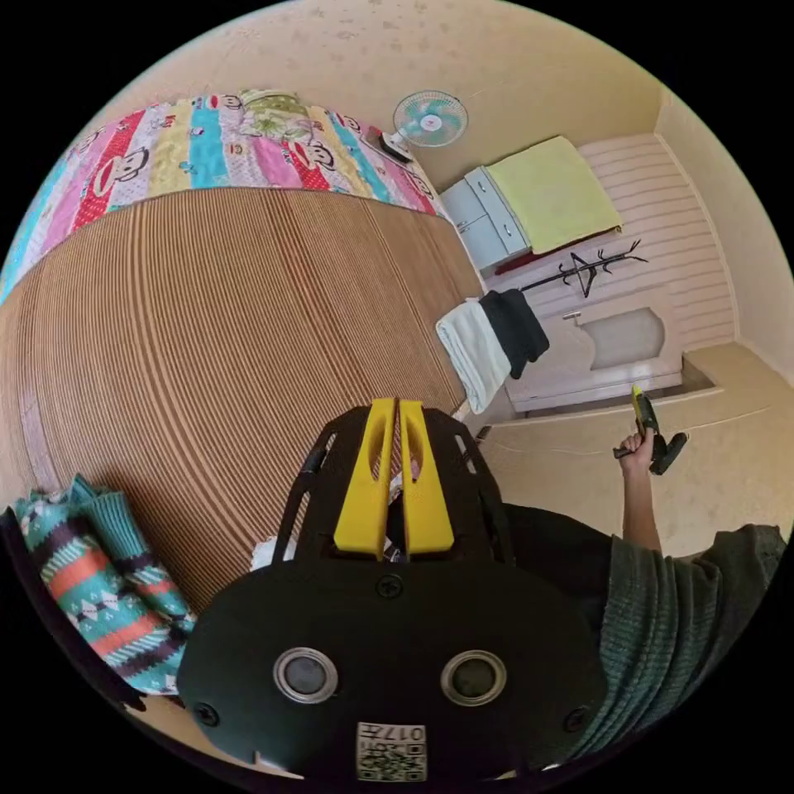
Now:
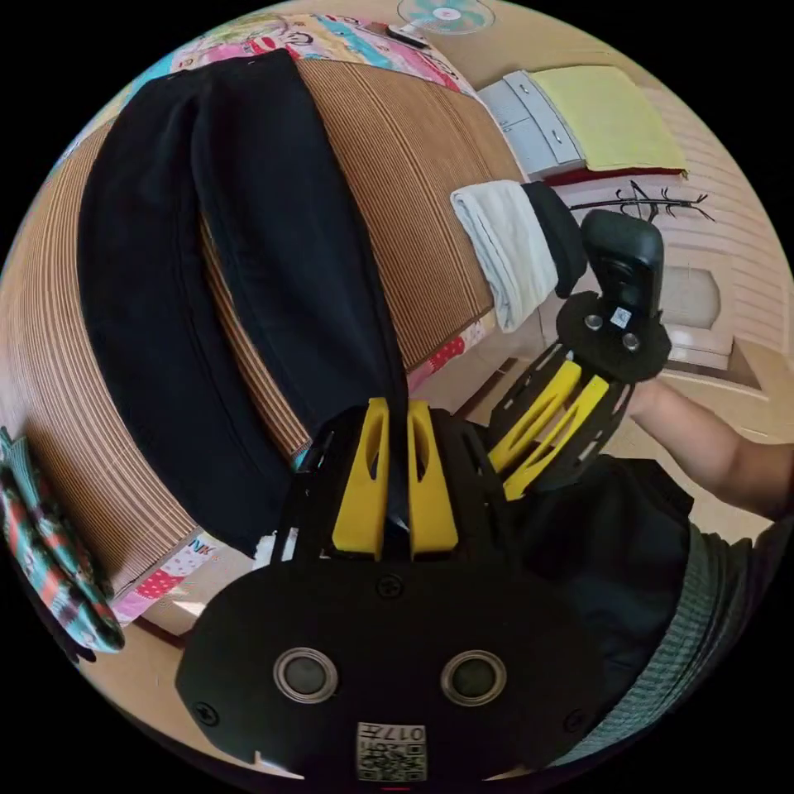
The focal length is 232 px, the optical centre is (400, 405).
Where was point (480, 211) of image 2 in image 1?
[454, 332]
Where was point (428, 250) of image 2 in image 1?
[425, 366]
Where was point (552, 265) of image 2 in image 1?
[505, 357]
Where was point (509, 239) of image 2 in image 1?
[473, 349]
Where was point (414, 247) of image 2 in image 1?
[418, 366]
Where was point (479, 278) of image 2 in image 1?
[456, 378]
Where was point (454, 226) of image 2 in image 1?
[439, 346]
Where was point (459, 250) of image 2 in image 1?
[443, 362]
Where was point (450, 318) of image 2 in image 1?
[440, 407]
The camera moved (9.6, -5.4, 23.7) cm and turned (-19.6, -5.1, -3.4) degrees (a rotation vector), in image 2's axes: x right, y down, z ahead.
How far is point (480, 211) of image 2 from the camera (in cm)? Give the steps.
Same point in image 1: (454, 332)
Lens distortion: too large to triangulate
Estimated depth ≈ 35.2 cm
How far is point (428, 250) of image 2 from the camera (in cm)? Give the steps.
Same point in image 1: (425, 366)
Lens distortion: too large to triangulate
Estimated depth ≈ 36.0 cm
